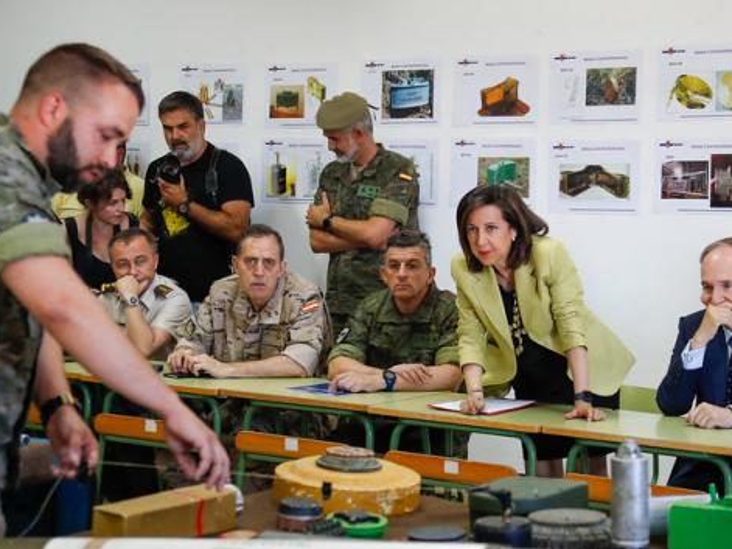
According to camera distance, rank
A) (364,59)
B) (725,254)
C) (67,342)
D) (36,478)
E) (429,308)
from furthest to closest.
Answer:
(364,59) > (429,308) > (725,254) > (36,478) > (67,342)

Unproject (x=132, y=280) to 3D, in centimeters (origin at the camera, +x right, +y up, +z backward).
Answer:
(-105, -3, -608)

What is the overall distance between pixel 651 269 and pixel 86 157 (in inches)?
166

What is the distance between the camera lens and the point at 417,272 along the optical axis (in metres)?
5.40

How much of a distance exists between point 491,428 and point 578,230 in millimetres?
1951

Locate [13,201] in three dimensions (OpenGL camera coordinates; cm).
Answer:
(-55, 11, -209)

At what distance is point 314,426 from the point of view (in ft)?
18.3

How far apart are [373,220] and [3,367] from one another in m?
3.91

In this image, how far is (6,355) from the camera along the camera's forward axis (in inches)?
87.0

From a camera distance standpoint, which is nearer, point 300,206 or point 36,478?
point 36,478

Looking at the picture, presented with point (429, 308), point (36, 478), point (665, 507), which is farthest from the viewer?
point (429, 308)

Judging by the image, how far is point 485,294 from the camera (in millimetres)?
4865

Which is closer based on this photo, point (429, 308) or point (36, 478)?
point (36, 478)

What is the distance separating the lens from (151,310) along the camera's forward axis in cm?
616

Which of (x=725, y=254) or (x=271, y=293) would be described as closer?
(x=725, y=254)

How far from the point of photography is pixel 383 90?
677cm

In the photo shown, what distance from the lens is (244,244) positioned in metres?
5.70

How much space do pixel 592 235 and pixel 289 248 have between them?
5.52 feet

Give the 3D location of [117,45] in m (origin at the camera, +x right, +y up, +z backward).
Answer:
(-1.41, 1.30, -7.63)

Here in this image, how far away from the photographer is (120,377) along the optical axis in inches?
81.7

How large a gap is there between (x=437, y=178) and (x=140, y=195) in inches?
60.9

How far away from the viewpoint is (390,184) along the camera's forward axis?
6122 millimetres

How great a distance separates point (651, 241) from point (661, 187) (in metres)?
0.25
